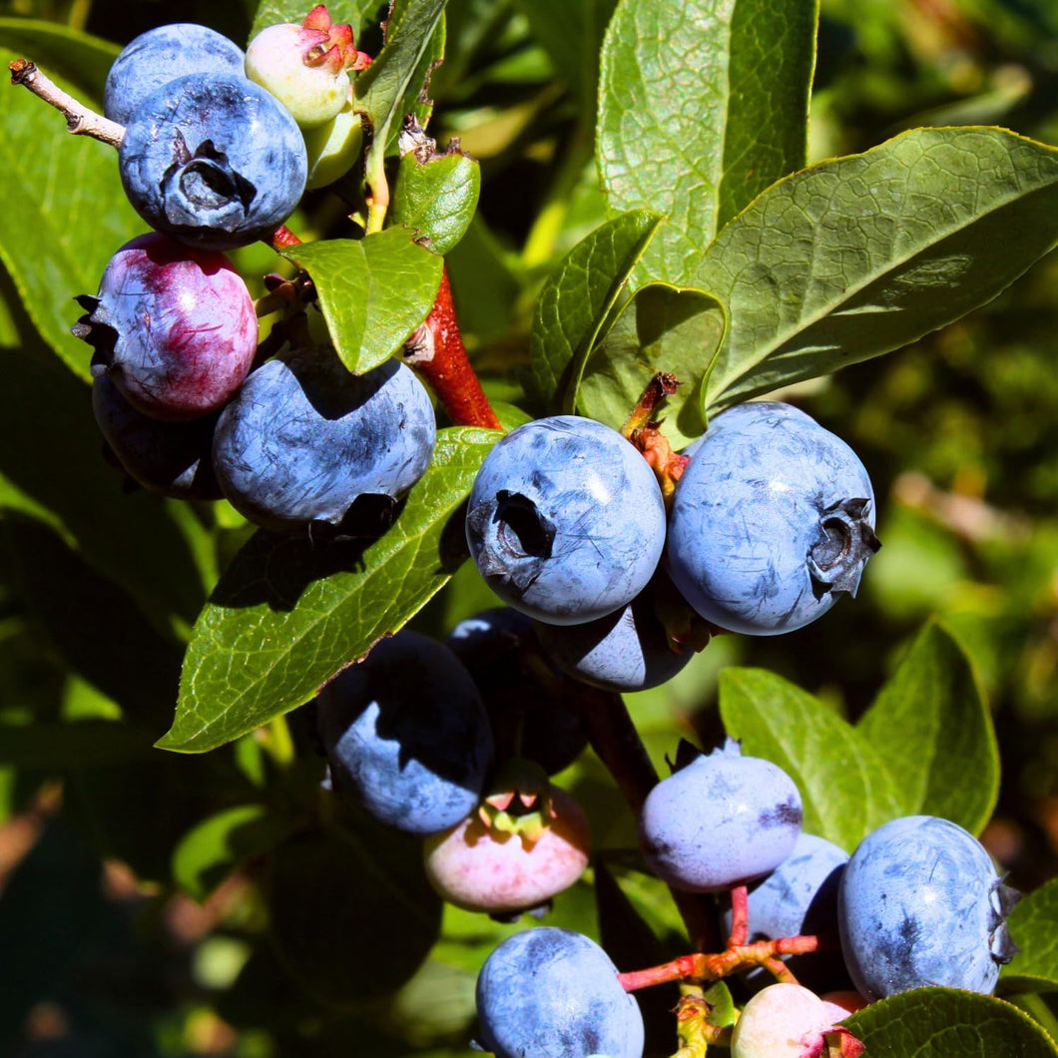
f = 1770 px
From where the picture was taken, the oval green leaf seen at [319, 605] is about 5.4 in away.
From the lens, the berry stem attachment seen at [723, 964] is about 5.5 in away.
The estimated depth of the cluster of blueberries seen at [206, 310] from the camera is 4.9 in.
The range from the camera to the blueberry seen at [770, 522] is 4.8 in.
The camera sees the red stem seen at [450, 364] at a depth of 5.4 in.
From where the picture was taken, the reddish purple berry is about 4.8 in away.
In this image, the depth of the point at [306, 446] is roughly 4.9 in.
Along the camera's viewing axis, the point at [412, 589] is 5.2 in out.
